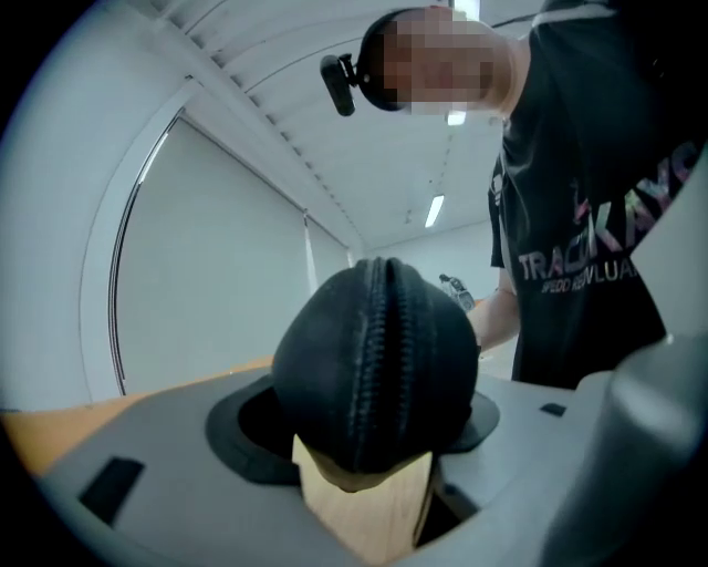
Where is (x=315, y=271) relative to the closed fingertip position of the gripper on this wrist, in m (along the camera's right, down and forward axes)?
(-0.529, -0.166, 2.058)

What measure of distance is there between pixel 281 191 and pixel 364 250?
9.943 ft

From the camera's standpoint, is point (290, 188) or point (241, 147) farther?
point (290, 188)

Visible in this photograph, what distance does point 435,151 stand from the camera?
5.904ft

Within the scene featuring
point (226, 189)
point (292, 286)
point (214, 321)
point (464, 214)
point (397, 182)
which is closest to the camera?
point (214, 321)

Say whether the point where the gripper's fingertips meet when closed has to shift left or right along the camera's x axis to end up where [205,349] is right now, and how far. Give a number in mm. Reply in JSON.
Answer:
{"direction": "left", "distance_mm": 764}

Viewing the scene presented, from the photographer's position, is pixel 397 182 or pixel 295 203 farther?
pixel 397 182

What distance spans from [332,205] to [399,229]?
203.0cm

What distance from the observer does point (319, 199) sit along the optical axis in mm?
2272

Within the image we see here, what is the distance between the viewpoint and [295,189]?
184.8 centimetres

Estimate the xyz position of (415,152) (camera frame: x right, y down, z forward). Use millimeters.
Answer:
(797, -1699, 1820)

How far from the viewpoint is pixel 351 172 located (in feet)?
6.79

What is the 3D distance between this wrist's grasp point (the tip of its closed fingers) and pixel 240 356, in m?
1.10

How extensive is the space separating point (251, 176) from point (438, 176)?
2.65 metres

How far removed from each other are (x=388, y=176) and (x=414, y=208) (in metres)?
1.16

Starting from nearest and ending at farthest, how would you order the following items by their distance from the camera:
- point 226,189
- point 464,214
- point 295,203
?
point 226,189 → point 295,203 → point 464,214

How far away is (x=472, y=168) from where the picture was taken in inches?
82.97

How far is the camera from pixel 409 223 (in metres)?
3.71

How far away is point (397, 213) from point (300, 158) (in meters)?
2.22

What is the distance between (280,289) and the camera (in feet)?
4.65

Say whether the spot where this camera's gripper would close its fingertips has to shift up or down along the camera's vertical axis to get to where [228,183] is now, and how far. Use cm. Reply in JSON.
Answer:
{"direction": "up", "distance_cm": 79.5}

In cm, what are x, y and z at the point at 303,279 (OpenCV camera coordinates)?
(-58.5, -0.8, 184.3)

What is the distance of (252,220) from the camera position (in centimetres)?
122.0

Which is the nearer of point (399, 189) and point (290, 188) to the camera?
point (290, 188)

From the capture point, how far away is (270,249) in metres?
1.39

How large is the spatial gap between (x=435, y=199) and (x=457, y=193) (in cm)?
87.2

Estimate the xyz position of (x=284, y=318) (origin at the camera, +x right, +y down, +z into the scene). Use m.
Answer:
(-0.614, 0.333, 1.373)
